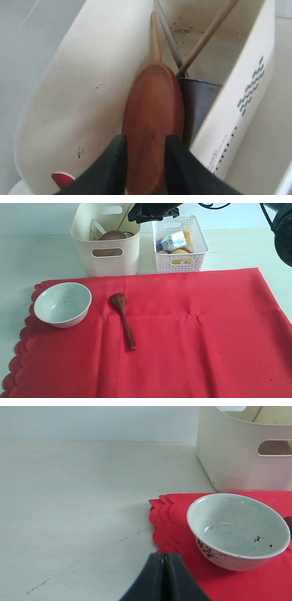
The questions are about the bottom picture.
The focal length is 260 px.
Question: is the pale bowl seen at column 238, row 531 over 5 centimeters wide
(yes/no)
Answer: Yes.

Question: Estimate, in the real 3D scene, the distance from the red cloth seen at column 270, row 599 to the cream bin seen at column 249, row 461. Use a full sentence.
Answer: The real-world distance between the red cloth seen at column 270, row 599 and the cream bin seen at column 249, row 461 is approximately 21 centimeters.

